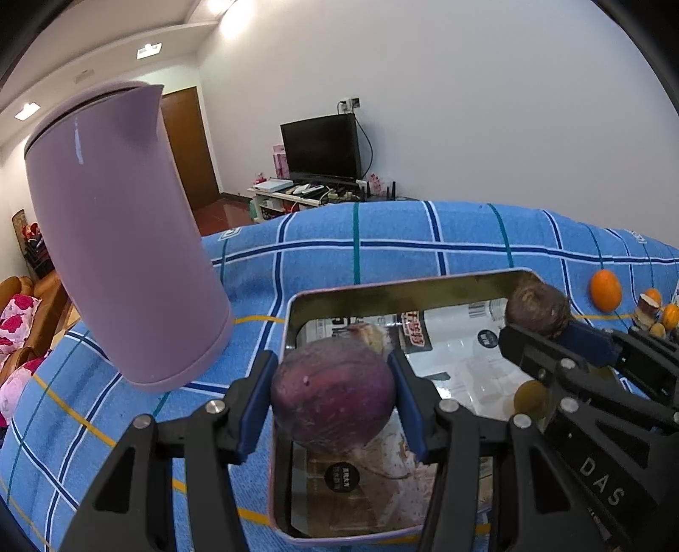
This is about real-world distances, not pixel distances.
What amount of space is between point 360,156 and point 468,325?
1661 mm

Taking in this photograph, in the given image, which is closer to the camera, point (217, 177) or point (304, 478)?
point (304, 478)

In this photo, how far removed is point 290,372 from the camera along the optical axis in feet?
0.297

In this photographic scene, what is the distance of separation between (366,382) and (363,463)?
7.5 cm

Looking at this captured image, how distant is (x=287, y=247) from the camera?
10.03 inches

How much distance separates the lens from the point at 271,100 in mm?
1897

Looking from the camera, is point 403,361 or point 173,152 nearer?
point 403,361

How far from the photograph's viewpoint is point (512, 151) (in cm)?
87.1

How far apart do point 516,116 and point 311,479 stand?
138.8 centimetres

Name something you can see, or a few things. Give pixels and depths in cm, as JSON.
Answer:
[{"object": "purple fruit", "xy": [333, 389], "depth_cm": 8.3}]

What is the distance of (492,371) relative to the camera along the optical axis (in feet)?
0.515

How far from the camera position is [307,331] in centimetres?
19.5

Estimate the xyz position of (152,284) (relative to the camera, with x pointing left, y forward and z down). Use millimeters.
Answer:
(122, 145, -4)

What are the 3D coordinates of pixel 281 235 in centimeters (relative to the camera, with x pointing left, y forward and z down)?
(5.3, 26.3, -5.7)

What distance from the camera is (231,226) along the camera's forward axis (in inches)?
107.71

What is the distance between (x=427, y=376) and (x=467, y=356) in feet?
0.123

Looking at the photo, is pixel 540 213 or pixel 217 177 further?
pixel 217 177

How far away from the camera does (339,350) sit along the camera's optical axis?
0.093 metres
